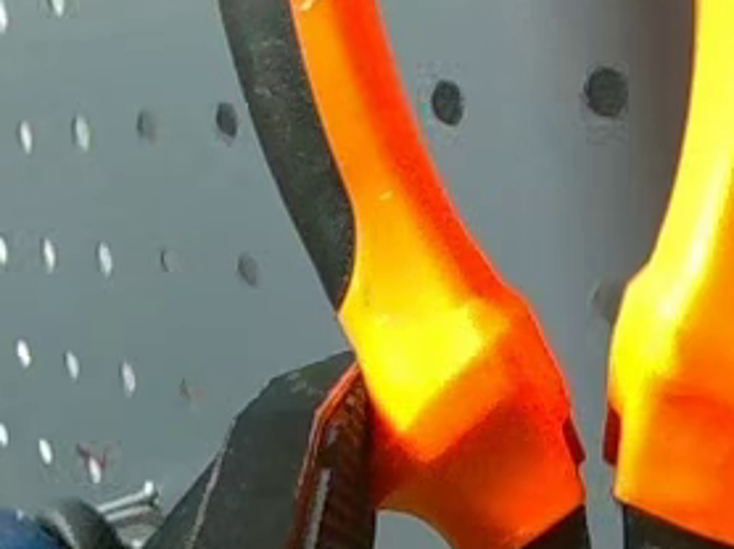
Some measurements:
Please tell me whether the spot at pixel <178, 336> or the spot at pixel <246, 59> is farther from the camera.

spot at pixel <178, 336>

Next: depth of the spot at pixel <130, 299> minus depth of the spot at pixel <510, 531>. Report lengths in mm. A rough figure will do. Number only.

127

Order the spot at pixel <679, 418> and the spot at pixel <442, 40> by distance to the camera: which is closest?

spot at pixel <679, 418>

From the camera, how far is the spot at pixel <349, 77>? Report lengths in mm. A rough figure will do. Number only.

79

